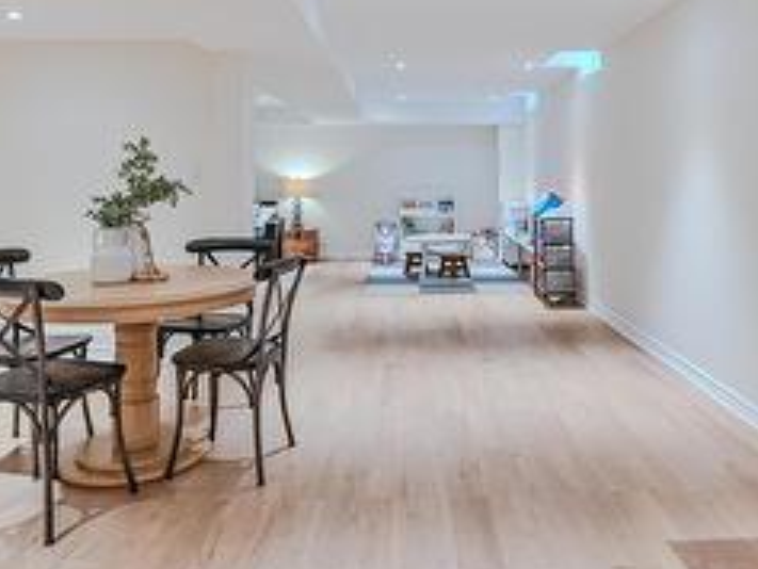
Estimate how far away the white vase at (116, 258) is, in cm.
336.5
